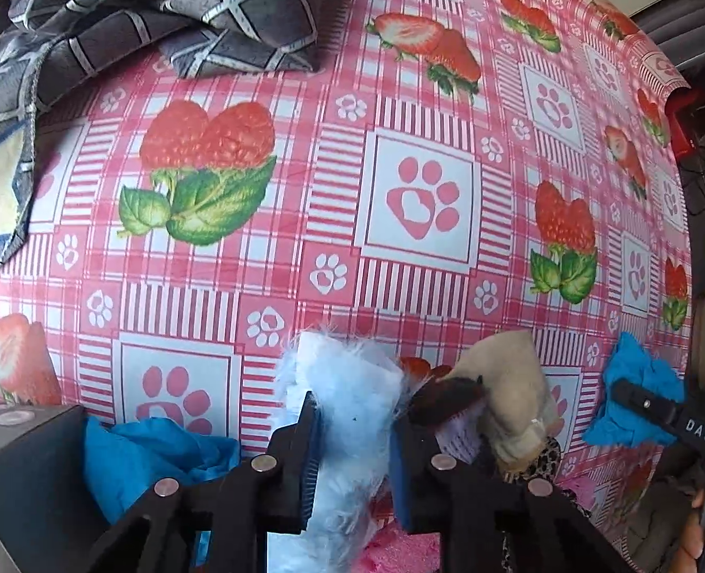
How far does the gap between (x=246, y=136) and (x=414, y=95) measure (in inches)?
4.07

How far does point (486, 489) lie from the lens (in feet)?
0.204

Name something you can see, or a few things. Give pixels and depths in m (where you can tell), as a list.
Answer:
- grey box [8, 486]
- fluffy light-blue cloth [343, 435]: 0.106 m
- beige sock [508, 384]: 0.141 m
- pink strawberry-and-paw tablecloth [413, 199]: 0.169 m

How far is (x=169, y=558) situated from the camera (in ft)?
0.129

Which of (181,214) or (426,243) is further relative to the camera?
(426,243)

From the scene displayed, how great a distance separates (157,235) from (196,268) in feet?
0.093

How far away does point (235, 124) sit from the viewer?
0.150m

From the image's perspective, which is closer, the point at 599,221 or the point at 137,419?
the point at 137,419

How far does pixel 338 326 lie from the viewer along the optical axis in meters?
0.157

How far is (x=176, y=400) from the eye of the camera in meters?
0.138

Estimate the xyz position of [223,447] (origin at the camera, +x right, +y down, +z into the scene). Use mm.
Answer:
(-62, 75, 132)

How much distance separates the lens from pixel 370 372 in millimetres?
109

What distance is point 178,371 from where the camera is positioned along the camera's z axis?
0.456 ft

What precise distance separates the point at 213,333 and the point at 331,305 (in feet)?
0.196

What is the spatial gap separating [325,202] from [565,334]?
0.604 feet

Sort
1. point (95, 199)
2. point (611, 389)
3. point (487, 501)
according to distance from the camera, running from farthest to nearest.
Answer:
point (611, 389), point (95, 199), point (487, 501)

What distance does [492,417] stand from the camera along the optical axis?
14.4 centimetres

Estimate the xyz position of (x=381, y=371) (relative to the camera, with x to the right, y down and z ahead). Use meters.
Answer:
(0.010, 0.029, 0.109)
